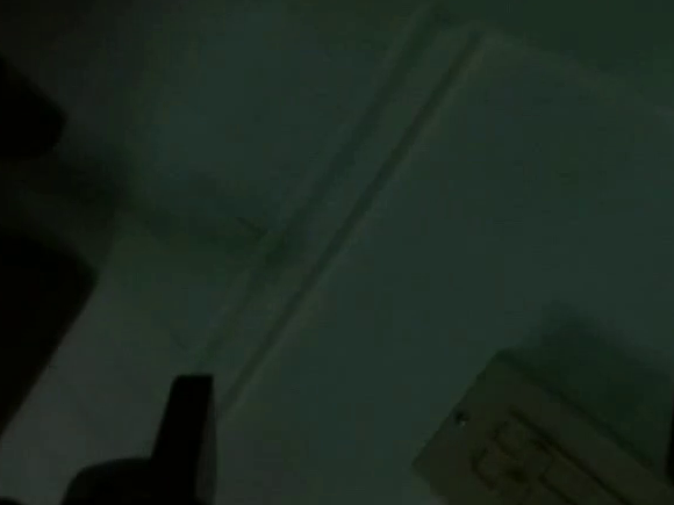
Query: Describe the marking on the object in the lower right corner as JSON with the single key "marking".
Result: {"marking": "dark angular outlines"}
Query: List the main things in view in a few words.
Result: Grooved flat surface, beige boxy object, dark gripper-like shapes
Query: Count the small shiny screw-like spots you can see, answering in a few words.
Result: Just one
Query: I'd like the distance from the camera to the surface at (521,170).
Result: The surface at (521,170) has a depth from the camera of 446 millimetres.
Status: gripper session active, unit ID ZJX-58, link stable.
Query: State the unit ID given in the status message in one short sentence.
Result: The unit ID is ZJX-58.
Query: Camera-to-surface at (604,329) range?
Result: The camera sees the surface at (604,329) at a depth of 403 millimetres.
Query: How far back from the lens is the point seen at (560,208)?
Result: From the lens, the point seen at (560,208) is about 430 millimetres away.
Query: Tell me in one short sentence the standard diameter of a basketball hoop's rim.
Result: A standard basketball rim is 18 inches (about 46 cm) in diameter.
